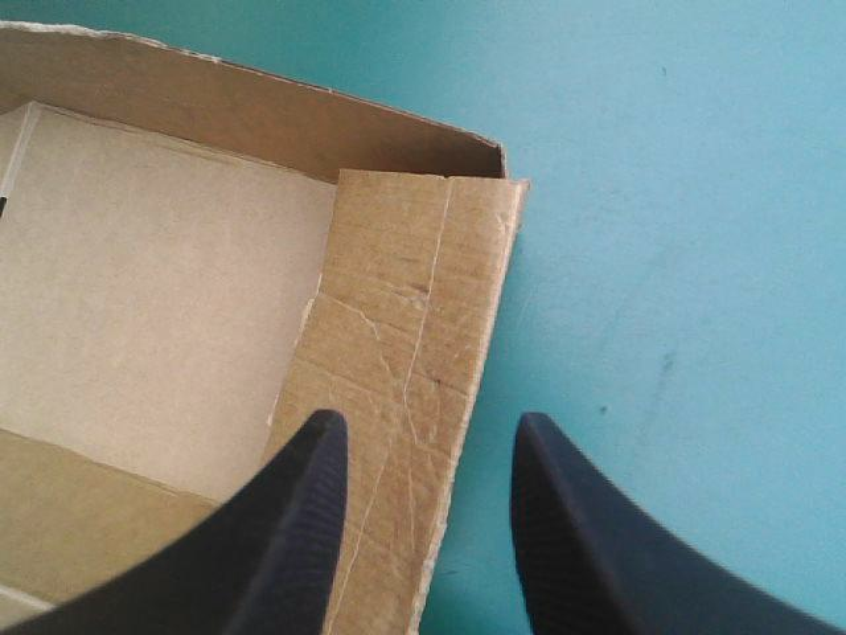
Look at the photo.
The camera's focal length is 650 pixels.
the box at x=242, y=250 side relative to gripper (left/right) - Left
depth to the box - 33.9 cm
